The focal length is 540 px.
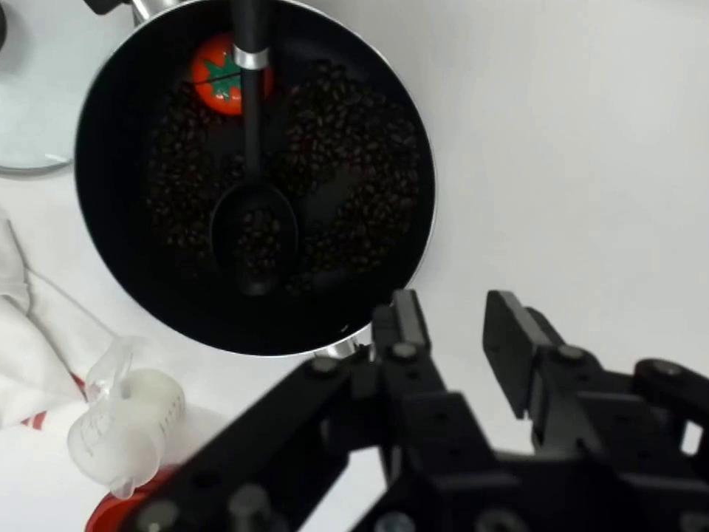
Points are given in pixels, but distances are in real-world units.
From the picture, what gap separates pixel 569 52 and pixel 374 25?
0.152 meters

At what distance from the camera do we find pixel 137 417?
1.594 feet

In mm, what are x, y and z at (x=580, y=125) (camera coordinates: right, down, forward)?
(181, -113, 436)

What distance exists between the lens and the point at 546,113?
436mm

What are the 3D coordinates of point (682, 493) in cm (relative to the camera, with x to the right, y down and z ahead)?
(4.7, 3.3, 7.8)

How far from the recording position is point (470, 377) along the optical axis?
0.524 metres

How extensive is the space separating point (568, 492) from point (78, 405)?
1.930 ft

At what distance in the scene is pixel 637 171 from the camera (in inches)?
17.47

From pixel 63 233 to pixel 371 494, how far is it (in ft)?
1.331

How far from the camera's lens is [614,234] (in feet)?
1.519

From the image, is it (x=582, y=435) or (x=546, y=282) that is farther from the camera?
(x=546, y=282)

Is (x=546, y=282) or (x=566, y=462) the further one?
(x=546, y=282)

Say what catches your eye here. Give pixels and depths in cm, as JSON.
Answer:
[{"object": "red tomato", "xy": [223, 73], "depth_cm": 38.8}]

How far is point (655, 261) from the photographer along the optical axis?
1.532 ft

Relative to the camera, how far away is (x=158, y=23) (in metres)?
0.333

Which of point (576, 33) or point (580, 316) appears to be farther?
point (580, 316)

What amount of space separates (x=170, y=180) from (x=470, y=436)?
0.387 m

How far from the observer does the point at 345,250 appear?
44.9 cm
